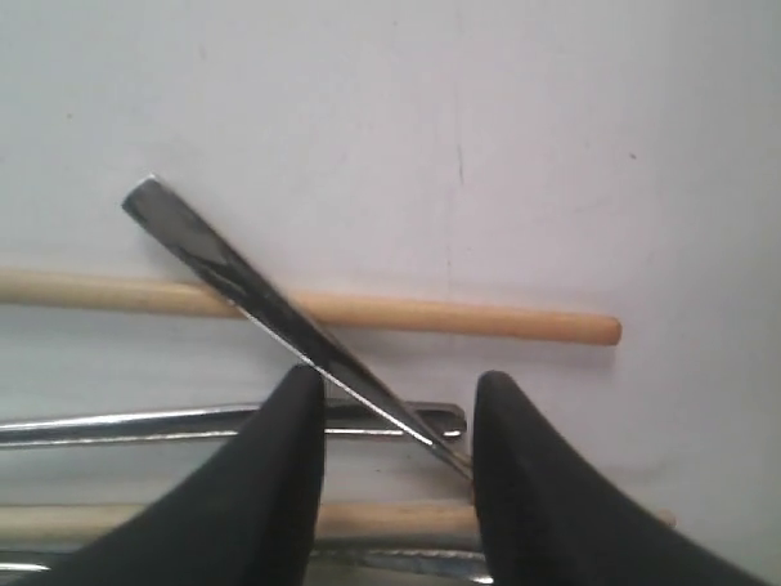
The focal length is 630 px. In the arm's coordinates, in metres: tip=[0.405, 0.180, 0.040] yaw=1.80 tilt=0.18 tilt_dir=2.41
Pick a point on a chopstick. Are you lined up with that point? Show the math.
Chopstick: pixel (21, 286)
Where the gripper would land: (397, 397)
Error right in the image ≈ -0.078 m
Error up in the image ≈ 0.026 m
Image right, in the arm's axes = (cos(yaw), sin(yaw)) = (cos(1.80), sin(1.80)) = (-0.227, 0.974)
Image up, in the arm's axes = (-sin(yaw), cos(yaw)) = (-0.974, -0.227)
Move = error right × image right + error up × image up = -0.078 × (-0.227, 0.974) + 0.026 × (-0.974, -0.227) = (-0.008, -0.082) m
New position = tip + move = (0.405, 0.180) + (-0.008, -0.082) = (0.397, 0.098) m
Length of the move = √((-0.008)² + (-0.082)²) = 0.082 m
Lined up (within 0.02 m)? 0.082 ≥ 0.02, so no
